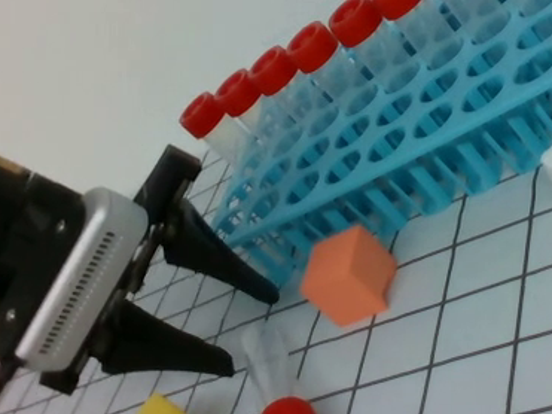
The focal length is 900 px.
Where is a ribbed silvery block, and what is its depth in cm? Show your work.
Pixel: (72, 282)
Edge pixels: (45, 371), (122, 195)
Apparent size = √((122 - 45)² + (371 - 195)²) = 192 px
True size ≈ 8.6 cm
Depth = focal length × true size / apparent size = 900 × 8.6 / 192 = 40.3 cm
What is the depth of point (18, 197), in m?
0.420
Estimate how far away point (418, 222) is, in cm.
51.9
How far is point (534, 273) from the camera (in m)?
0.426
